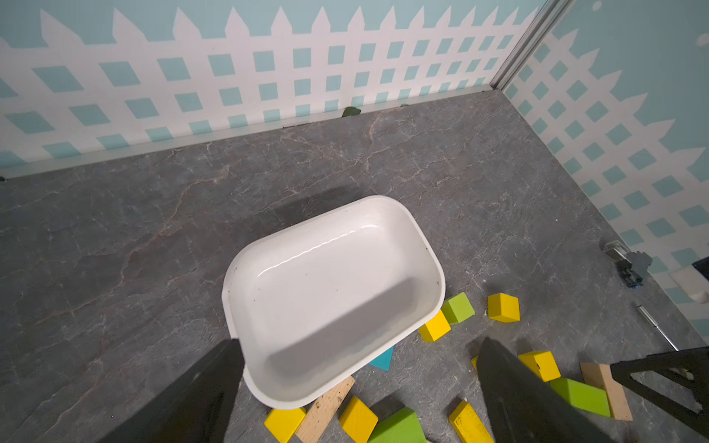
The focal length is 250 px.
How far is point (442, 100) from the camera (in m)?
0.571
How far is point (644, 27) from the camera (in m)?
0.431
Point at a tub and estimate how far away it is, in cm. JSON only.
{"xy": [326, 275], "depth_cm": 34.5}
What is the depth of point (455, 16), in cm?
46.2
